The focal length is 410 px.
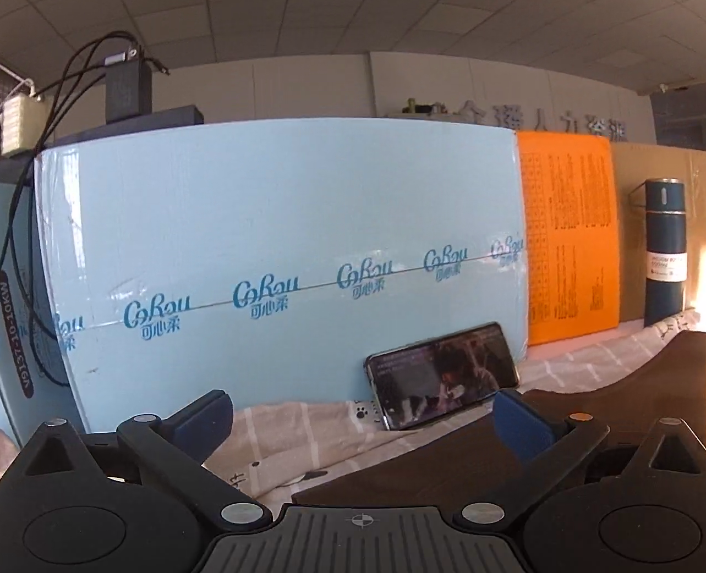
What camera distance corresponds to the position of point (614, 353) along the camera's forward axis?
1.334 ft

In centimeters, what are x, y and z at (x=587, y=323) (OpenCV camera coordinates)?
(32.1, 5.0, 50.0)

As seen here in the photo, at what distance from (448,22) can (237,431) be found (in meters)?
3.78

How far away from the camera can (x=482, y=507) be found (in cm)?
6.2

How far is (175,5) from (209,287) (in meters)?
3.01

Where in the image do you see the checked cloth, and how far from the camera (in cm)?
[302,437], 30.3 cm

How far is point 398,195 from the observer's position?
0.35 metres

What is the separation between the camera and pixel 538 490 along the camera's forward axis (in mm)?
65

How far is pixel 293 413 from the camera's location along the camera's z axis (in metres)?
0.32

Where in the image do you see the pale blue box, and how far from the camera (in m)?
(280, 267), 0.315 m

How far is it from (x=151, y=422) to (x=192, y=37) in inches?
144.89

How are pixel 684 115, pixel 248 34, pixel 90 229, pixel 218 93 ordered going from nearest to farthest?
pixel 90 229 → pixel 248 34 → pixel 218 93 → pixel 684 115

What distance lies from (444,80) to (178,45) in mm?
2619

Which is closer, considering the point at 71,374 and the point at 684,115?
the point at 71,374

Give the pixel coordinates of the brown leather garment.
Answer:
(618, 435)

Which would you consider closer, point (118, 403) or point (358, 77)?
point (118, 403)

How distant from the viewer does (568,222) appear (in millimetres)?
478

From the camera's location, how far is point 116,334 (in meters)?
0.27

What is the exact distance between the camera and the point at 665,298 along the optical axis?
0.45m

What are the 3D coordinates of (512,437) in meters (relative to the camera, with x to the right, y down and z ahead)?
(0.049, 0.047, 0.116)

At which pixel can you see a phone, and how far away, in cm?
(443, 375), 35.9 cm
